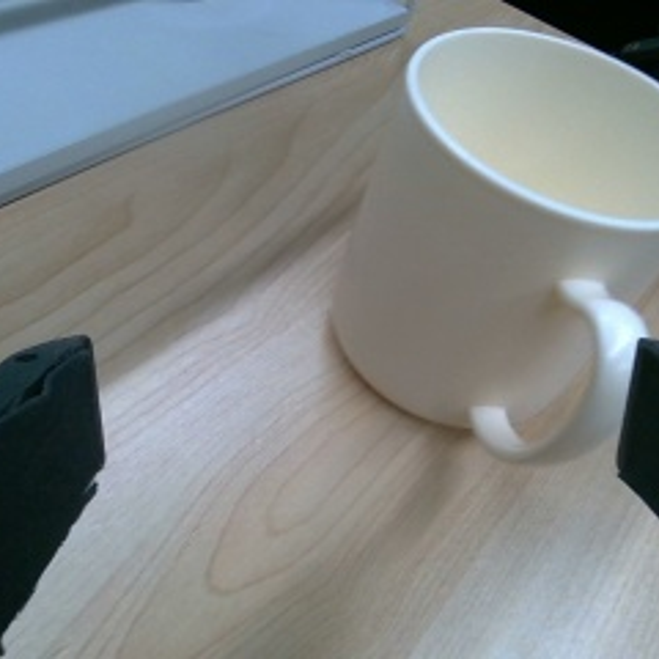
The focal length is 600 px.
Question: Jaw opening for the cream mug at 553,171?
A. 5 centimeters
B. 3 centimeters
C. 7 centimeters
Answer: C

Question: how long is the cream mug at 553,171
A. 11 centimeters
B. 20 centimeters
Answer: A

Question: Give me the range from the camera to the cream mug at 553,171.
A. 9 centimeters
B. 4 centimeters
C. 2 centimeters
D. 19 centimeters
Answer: D

